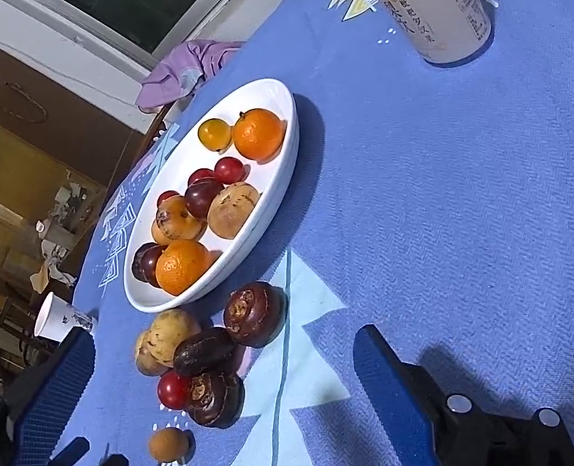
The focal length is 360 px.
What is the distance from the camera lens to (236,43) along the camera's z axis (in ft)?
3.380

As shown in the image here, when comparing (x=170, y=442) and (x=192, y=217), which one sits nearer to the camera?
(x=170, y=442)

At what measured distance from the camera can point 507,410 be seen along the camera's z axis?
4.33 inches

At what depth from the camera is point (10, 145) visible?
41.23 inches

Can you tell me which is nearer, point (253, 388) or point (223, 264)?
point (253, 388)

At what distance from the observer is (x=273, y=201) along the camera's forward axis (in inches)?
9.83

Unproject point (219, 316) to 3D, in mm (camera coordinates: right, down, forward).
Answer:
(-52, 66, 274)

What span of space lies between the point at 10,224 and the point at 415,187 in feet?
6.249

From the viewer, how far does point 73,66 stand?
1.231 meters

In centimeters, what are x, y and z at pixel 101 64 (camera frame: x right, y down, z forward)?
(-76.1, -72.8, 125.8)

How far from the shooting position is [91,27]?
121.9cm

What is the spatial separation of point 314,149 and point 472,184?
145mm

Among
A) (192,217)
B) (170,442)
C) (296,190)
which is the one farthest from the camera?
(192,217)

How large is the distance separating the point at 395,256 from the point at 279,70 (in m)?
0.306

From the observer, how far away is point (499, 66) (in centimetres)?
18.3

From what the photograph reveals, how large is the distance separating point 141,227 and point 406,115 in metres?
0.328

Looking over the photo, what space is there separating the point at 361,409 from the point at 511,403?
7.4 centimetres

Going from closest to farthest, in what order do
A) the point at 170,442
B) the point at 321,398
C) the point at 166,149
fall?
1. the point at 321,398
2. the point at 170,442
3. the point at 166,149

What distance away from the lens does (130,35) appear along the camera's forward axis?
4.353 ft

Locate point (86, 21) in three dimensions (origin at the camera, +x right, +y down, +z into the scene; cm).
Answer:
(-83.7, -94.5, 119.4)

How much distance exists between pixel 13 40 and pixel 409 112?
167.2 centimetres

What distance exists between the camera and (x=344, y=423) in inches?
6.26

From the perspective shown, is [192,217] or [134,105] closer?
[192,217]
